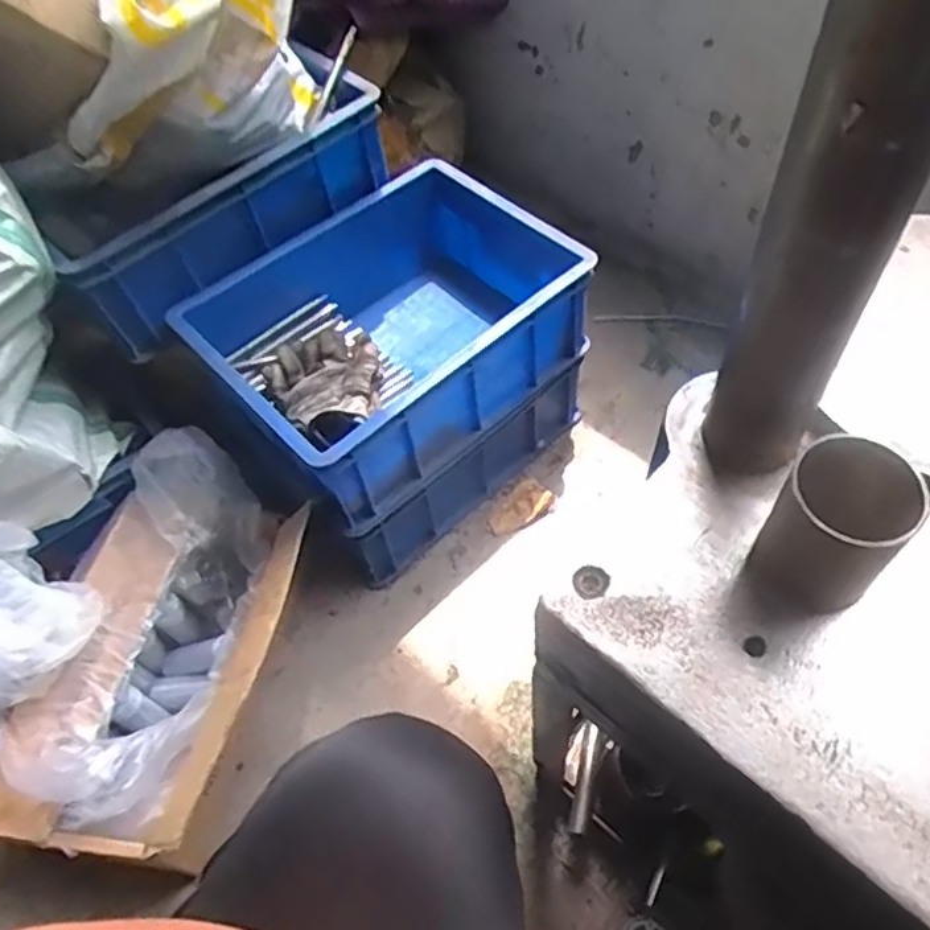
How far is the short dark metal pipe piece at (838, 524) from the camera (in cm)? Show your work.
Edge pixels: (883, 445), (800, 610)
Actual span ~ 10.5 cm
Span in pixels = sqrt((883 - 800)**2 + (610 - 445)**2) = 185 px
Focal length ~ 750 px
Distance from the camera = focal length * actual span / span in pixels = 750 * 10.5 / 185 = 42.6 cm
